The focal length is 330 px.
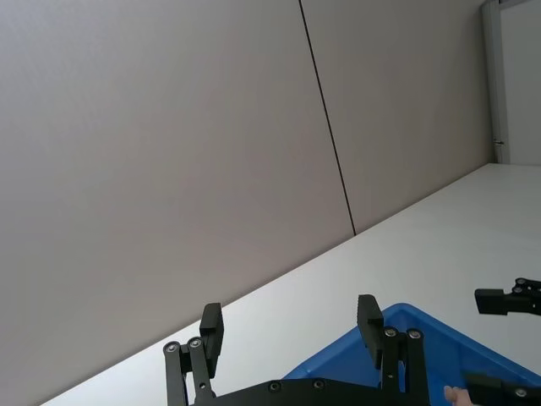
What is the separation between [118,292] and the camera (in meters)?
0.474

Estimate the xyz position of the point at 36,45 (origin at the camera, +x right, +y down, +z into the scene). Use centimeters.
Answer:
(-28.1, -18.3, 39.5)

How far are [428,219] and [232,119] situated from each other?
416 mm

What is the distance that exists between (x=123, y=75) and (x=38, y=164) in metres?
0.156

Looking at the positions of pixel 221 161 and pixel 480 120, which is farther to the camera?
pixel 480 120

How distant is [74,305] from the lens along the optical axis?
44.9 cm

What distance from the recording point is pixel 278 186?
567mm

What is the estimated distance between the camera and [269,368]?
1.318 ft

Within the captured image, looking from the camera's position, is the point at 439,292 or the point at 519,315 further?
the point at 439,292

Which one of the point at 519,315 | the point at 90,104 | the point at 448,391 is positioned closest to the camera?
the point at 448,391

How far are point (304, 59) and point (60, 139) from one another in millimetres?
383

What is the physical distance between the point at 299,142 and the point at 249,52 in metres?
0.165

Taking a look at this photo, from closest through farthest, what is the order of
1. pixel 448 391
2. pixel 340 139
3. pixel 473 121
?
pixel 448 391, pixel 340 139, pixel 473 121

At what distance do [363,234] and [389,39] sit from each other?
0.373 m

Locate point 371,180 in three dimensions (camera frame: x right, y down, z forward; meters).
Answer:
(0.197, -0.035, 0.658)

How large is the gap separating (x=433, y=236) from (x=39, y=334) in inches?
24.17

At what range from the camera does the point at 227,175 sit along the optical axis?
52.4cm

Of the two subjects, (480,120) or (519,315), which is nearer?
(519,315)

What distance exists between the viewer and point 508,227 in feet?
1.767

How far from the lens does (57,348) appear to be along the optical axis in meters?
0.448

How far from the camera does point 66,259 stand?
0.437 meters

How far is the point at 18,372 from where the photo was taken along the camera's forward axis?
16.97 inches

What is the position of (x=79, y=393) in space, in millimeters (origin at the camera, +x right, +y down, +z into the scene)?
(-262, 267, 450)
